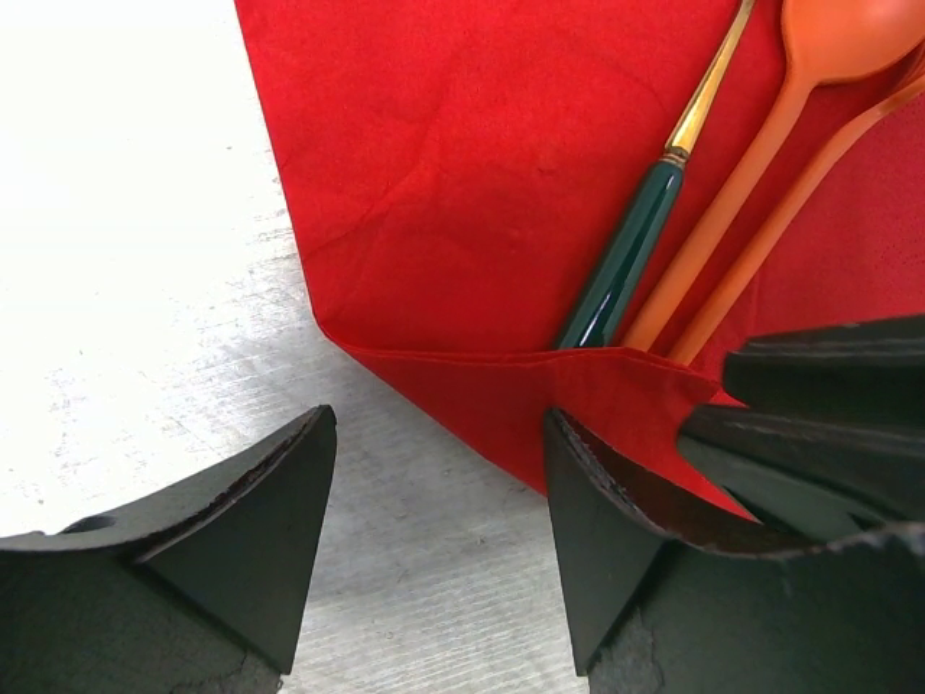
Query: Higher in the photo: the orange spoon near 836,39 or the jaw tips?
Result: the orange spoon near 836,39
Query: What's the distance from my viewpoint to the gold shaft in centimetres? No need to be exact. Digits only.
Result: 15
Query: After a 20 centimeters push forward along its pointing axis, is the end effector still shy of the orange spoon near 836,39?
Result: no
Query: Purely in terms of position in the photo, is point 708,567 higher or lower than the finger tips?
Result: lower
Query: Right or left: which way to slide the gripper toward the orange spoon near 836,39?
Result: right
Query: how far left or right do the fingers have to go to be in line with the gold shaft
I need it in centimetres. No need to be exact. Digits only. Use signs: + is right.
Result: 6
